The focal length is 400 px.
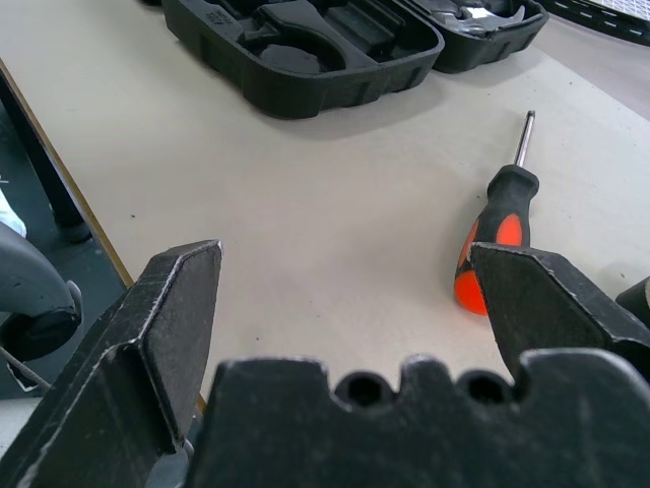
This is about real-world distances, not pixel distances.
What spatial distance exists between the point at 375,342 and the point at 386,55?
0.196m

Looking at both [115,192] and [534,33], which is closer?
[115,192]

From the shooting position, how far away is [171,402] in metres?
0.065

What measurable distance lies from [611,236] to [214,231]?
0.202 metres

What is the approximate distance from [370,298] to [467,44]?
0.672 feet

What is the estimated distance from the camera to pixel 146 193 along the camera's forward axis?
0.544ft

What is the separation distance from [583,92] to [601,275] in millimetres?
174

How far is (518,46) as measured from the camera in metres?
0.308

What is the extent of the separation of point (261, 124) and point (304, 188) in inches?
1.88

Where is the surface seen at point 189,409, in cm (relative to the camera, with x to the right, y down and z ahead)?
(-2.4, 3.1, 7.3)

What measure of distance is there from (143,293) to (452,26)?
287 millimetres

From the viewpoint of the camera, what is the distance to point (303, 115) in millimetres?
213

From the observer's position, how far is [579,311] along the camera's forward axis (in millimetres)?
64

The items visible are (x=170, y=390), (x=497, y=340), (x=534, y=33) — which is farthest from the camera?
(x=534, y=33)

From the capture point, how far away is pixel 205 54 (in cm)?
22.1

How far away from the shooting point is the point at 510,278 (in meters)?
0.086

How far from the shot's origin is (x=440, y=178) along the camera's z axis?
213mm

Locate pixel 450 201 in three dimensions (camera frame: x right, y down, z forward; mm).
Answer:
(66, -20, 204)

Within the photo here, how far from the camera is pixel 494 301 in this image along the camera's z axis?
0.308 feet

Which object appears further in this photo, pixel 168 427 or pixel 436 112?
pixel 436 112

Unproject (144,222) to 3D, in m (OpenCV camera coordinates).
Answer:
(-0.069, -0.008, 0.157)

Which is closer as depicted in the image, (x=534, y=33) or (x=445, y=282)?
(x=445, y=282)

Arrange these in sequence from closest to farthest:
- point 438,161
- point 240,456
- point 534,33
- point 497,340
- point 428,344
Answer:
point 240,456 → point 497,340 → point 428,344 → point 438,161 → point 534,33
